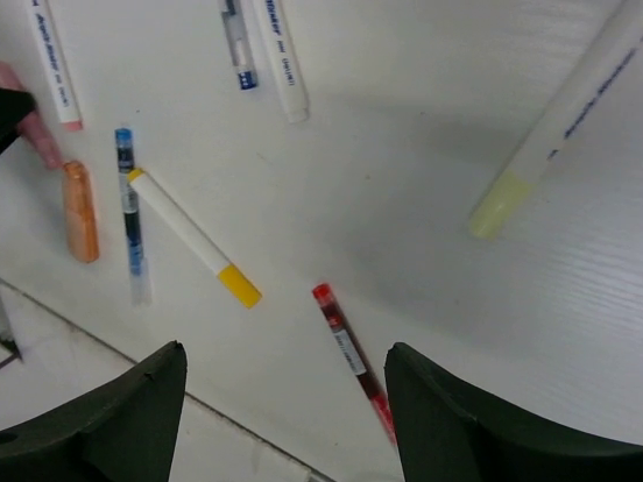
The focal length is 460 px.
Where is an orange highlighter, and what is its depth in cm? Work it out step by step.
Location: (77, 183)
Opposite edges: (74, 160), (85, 262)
Size in the image = √((85 - 74)² + (262 - 160)²) = 103 px
Actual size ≈ 8.4 cm
Depth = focal length · actual size / size in the image = 460 · 8.4 / 103 = 37.5 cm
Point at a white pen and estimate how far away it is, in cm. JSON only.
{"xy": [41, 18], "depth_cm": 29.0}
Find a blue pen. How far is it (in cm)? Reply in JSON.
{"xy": [124, 134], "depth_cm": 29.9}
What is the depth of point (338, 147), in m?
0.226
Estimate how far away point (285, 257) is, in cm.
27.6
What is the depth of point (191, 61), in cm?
25.0
